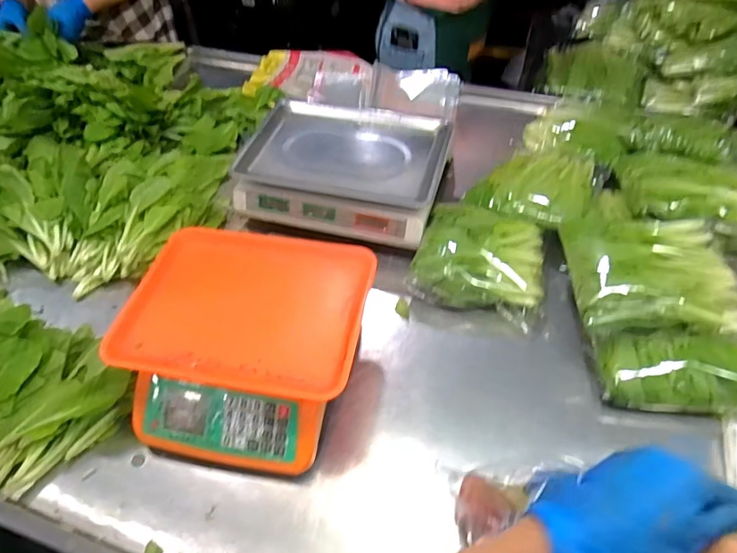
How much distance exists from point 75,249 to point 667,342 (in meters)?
0.900

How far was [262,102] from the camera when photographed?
3.700 feet

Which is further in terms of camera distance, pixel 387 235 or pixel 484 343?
pixel 387 235

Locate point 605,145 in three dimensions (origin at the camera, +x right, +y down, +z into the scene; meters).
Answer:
(0.440, -0.243, 0.932)

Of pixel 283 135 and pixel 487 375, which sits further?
pixel 283 135

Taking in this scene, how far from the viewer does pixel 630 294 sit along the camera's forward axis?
0.627 m

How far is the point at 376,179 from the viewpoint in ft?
2.641

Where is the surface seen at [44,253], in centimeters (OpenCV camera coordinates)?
(-53.5, -3.8, 82.6)

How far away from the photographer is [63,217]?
84.4 centimetres

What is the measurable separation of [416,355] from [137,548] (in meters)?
0.408

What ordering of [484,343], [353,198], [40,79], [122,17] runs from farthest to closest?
1. [122,17]
2. [40,79]
3. [353,198]
4. [484,343]

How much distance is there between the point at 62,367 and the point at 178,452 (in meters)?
0.200

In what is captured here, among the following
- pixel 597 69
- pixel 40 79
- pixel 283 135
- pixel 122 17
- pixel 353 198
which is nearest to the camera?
pixel 353 198

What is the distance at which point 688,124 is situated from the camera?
0.850 m

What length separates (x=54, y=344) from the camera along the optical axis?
681 millimetres

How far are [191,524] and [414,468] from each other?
267 millimetres

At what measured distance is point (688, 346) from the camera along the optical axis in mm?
632

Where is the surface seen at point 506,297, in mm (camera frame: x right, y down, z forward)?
(198, 30, 718)

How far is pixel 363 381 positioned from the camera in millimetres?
695

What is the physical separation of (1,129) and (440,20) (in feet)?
3.339

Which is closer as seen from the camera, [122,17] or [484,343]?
[484,343]

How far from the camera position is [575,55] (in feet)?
3.921

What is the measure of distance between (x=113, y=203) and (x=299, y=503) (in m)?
0.604
